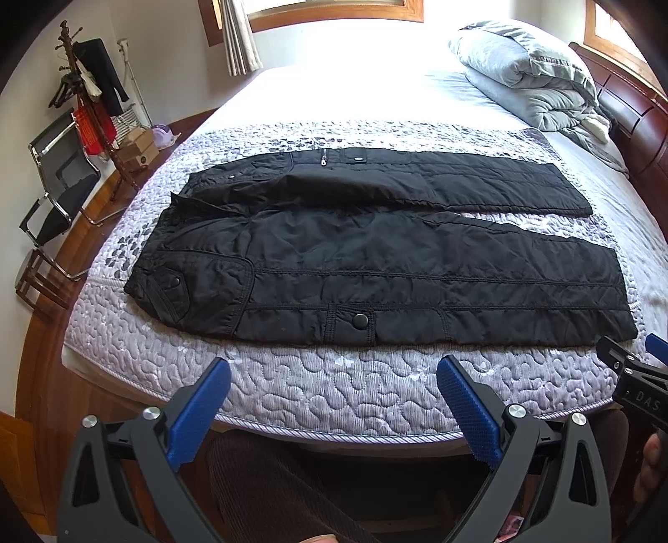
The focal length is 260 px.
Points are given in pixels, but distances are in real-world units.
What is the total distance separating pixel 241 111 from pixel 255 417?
1.061 metres

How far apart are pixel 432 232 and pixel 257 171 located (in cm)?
36.3

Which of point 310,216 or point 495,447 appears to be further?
point 310,216

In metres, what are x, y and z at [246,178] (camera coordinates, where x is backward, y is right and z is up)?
(-0.452, -0.174, 0.208)

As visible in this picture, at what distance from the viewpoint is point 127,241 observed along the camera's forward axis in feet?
1.420

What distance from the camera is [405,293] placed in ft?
0.974

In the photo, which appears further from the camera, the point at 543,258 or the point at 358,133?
the point at 358,133

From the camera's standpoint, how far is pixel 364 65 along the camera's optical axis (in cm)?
108.8

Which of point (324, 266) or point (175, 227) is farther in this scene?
point (175, 227)

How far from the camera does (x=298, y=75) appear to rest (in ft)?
3.344

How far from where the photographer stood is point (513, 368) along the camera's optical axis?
10.06 inches

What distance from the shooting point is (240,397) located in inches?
10.66

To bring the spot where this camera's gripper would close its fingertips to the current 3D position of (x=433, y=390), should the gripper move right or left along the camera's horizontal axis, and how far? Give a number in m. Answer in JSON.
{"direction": "right", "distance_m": 0.114}

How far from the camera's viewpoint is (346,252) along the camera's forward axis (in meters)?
0.325

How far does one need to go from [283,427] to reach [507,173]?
0.648m

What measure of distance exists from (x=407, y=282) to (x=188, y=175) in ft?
2.032

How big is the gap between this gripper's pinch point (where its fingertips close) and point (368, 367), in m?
0.167

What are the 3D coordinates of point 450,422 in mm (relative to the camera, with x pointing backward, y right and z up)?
(-239, 133, -158)

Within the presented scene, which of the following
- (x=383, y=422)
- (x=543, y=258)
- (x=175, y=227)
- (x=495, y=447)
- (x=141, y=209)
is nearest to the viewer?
(x=495, y=447)

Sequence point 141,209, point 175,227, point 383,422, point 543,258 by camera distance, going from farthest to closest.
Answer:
point 141,209 > point 175,227 > point 543,258 > point 383,422

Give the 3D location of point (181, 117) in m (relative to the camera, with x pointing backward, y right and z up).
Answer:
(-1.917, -1.614, 1.766)

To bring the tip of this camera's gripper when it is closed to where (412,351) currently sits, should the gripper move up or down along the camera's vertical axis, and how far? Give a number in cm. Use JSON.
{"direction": "down", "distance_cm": 4.4}

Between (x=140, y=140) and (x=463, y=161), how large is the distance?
2.591 meters

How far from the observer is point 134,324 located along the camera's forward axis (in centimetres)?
32.5

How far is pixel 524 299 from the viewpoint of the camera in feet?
0.903

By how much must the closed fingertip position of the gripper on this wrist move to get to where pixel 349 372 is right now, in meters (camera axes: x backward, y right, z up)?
(-0.149, 0.018, -0.065)

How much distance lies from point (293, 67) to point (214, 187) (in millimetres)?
1359
